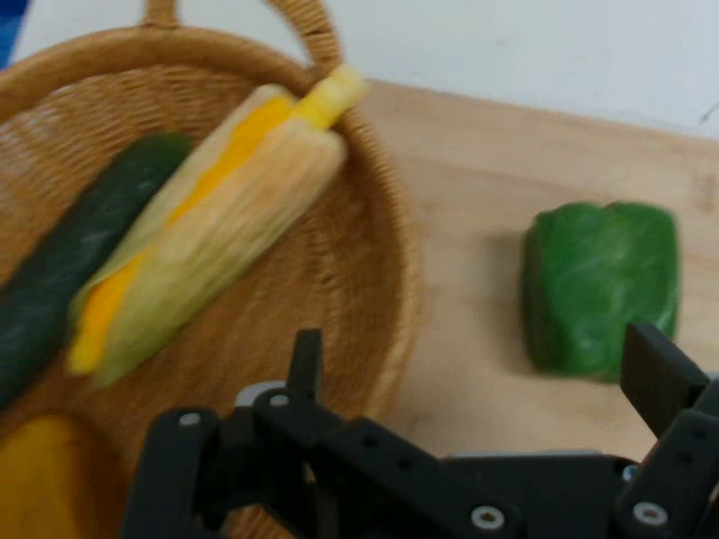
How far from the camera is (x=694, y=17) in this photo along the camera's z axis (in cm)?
39.8

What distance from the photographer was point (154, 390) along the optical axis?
351 mm

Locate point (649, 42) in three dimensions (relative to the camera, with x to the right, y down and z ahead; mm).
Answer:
(167, -131, 396)

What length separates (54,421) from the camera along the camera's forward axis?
317mm

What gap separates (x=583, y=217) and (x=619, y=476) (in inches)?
8.29

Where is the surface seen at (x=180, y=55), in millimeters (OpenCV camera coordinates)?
(-96, -114, 366)

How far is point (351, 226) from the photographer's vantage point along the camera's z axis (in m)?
0.355

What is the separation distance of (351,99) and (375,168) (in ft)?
0.111

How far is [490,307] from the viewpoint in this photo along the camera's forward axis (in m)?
0.352

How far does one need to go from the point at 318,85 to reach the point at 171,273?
10.9cm

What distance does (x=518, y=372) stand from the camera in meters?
0.340

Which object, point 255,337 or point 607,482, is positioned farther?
point 255,337

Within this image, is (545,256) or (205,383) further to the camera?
(205,383)

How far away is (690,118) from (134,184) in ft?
0.994

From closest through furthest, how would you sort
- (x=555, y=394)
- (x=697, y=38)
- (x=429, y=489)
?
(x=429, y=489), (x=555, y=394), (x=697, y=38)

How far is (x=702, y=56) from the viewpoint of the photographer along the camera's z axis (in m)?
0.390

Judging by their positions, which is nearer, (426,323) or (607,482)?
(607,482)

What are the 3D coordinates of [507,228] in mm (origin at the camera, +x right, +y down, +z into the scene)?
(79, -22, 365)

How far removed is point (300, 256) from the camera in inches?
14.45

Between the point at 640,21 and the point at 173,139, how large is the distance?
10.92 inches

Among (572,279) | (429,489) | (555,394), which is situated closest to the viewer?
(429,489)

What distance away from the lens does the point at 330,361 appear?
1.135 ft

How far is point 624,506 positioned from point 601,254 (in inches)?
8.62
